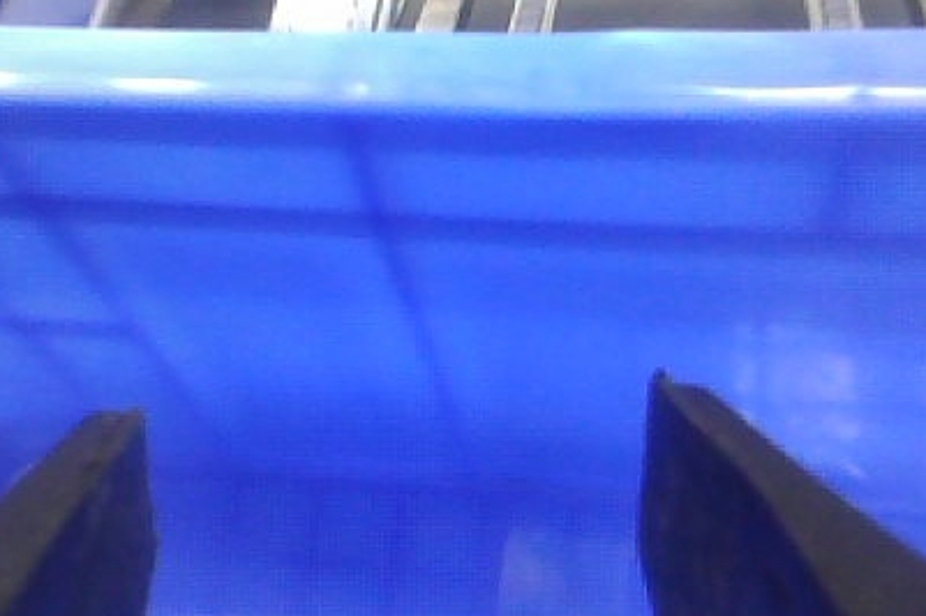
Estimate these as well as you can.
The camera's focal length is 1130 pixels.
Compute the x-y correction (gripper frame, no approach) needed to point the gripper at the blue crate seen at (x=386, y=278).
Left by 0.1 cm, down by 2.0 cm.
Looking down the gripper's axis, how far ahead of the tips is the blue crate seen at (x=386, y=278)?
Approx. 9.0 cm.
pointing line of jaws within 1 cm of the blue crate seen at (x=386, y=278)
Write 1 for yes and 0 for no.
0
